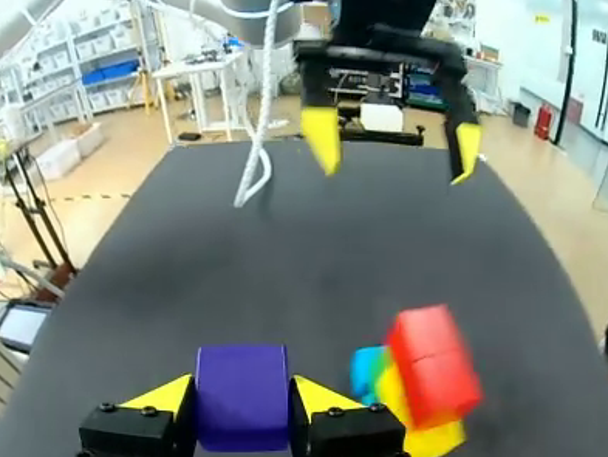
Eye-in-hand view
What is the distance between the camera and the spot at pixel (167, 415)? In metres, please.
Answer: 0.069 metres
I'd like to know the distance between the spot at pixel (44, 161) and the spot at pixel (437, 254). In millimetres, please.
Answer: 3068 millimetres
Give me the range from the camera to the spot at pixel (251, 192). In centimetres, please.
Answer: 47.5 centimetres
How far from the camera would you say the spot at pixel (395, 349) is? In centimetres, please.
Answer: 17.1 centimetres
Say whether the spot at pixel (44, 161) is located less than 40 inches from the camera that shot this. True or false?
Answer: false
